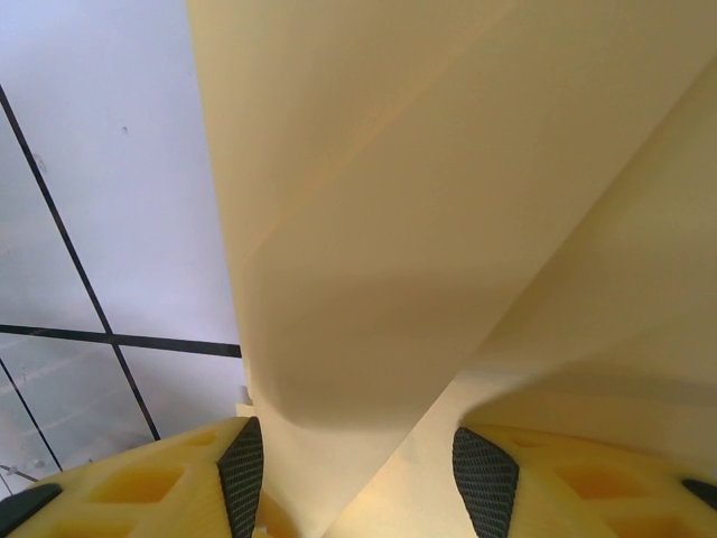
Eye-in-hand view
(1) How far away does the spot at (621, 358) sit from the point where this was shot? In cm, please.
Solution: about 6.8 centimetres
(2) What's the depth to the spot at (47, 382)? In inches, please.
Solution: about 7.2 inches
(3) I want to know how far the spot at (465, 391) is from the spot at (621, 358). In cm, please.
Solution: about 2.7 centimetres
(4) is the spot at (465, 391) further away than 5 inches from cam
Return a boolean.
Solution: false
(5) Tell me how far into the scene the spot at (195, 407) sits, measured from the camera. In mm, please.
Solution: about 134 millimetres
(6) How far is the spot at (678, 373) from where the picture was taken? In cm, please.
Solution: about 6.5 centimetres
